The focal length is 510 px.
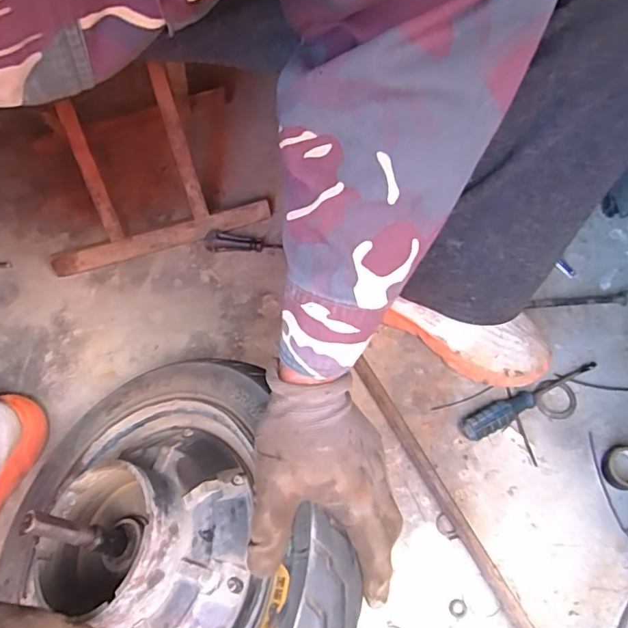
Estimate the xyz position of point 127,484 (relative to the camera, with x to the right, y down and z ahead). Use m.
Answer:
(-0.163, 0.149, 0.433)

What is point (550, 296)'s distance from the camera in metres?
0.681

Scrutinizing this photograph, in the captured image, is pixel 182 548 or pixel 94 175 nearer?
pixel 182 548

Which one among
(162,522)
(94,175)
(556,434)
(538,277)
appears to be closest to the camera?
(162,522)

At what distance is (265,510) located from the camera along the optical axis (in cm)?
33.0

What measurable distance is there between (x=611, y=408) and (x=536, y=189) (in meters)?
0.338

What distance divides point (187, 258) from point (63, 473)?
33.0cm

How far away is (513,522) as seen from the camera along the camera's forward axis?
0.552 meters

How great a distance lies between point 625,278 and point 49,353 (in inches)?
30.07

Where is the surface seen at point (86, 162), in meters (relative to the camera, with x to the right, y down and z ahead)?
(-0.282, -0.185, 0.652)

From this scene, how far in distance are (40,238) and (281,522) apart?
1.961 ft

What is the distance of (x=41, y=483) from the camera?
497 millimetres

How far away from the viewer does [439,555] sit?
537 mm

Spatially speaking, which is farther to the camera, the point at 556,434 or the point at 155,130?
the point at 155,130

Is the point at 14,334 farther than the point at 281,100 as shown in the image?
Yes

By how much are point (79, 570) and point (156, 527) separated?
116 mm

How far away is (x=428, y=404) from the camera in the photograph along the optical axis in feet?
2.030

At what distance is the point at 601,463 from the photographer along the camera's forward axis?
57.8 centimetres

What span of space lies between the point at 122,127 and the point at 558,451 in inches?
30.21

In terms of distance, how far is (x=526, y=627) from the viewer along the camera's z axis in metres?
0.484

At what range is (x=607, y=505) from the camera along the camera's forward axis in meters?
0.562

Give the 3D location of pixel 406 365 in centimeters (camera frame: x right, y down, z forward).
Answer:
(11.6, 6.5, 64.4)

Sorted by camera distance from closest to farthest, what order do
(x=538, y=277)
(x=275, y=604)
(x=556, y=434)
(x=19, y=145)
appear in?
(x=275, y=604), (x=538, y=277), (x=556, y=434), (x=19, y=145)
